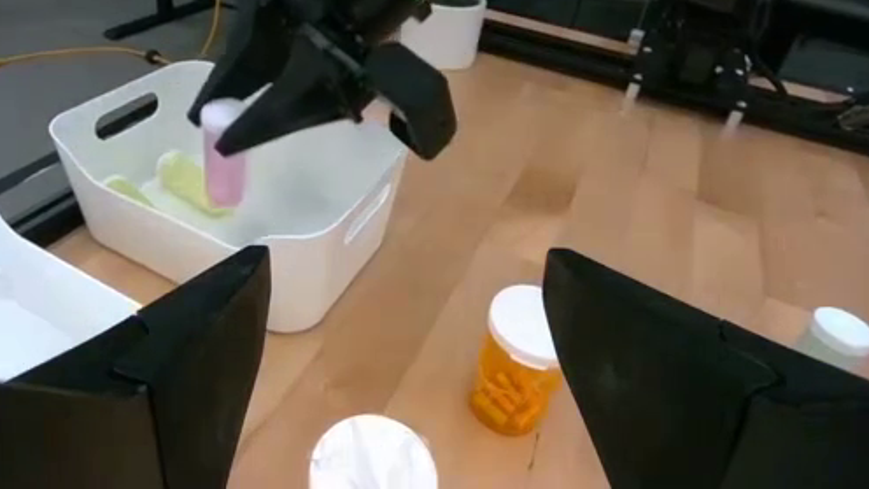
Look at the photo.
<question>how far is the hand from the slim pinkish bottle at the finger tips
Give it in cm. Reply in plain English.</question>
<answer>The straight-line distance between the gripper tips and the slim pinkish bottle is 23.1 centimeters.</answer>
